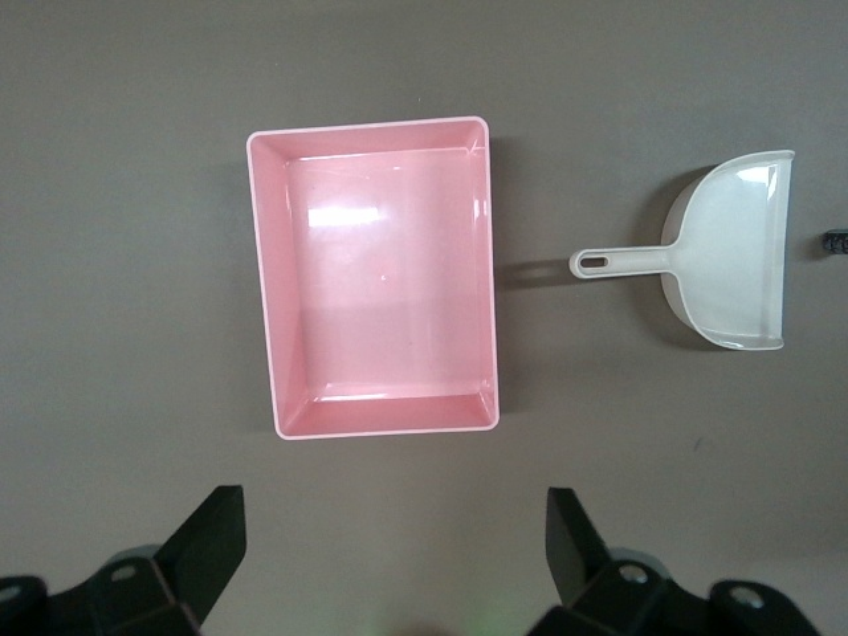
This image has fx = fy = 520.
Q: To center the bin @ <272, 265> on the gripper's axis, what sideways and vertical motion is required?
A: It's 15.9 centimetres to the left and 9.0 centimetres up.
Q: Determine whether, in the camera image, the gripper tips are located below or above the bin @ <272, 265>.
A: The gripper tips appear below the bin @ <272, 265> in the camera image.
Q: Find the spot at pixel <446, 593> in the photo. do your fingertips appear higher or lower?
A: In the photo, the fingertips appear higher than the spot at pixel <446, 593>.
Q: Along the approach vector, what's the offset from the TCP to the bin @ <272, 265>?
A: 40.0 centimetres forward.
